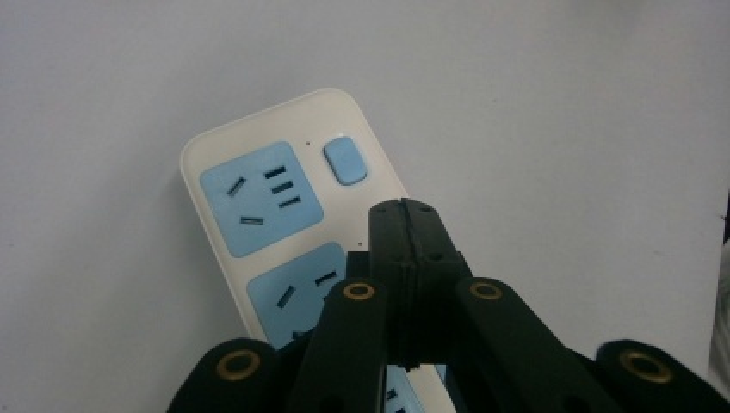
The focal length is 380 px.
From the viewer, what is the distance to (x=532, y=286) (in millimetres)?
166

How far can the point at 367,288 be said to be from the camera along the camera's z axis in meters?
0.073

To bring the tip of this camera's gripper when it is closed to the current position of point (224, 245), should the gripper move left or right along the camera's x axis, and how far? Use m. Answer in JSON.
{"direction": "left", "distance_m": 0.058}

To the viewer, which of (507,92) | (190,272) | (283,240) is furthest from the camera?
(507,92)

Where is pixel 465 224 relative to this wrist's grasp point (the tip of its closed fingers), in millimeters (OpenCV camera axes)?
(36, 1, 57)

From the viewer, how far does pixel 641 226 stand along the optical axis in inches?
7.12

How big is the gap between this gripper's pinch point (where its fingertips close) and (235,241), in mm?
56

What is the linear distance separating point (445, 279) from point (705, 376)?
17.0 centimetres

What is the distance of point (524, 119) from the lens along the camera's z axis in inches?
7.46

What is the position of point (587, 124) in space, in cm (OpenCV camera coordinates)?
(11.6, -4.3, 19.3)

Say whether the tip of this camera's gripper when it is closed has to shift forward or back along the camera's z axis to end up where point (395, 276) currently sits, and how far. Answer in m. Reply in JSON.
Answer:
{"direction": "back", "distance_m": 0.037}

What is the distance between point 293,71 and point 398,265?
137mm

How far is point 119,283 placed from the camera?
147 millimetres

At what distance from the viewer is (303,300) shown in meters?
0.126

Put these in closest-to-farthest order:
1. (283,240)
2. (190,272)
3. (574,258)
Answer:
1. (283,240)
2. (190,272)
3. (574,258)

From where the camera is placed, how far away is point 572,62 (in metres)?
0.203

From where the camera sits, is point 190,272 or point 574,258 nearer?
point 190,272

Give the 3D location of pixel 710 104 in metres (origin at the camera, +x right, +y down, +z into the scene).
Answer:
(0.192, -0.057, 0.207)

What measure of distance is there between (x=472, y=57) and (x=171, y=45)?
5.93 inches

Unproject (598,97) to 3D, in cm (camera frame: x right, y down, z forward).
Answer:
(12.5, -5.9, 19.9)

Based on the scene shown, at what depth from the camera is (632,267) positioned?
17.4 cm

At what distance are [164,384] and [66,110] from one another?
0.125 m

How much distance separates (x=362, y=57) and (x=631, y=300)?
0.172m

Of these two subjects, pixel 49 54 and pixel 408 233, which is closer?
pixel 408 233

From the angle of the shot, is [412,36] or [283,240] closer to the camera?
[283,240]

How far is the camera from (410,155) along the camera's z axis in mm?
177
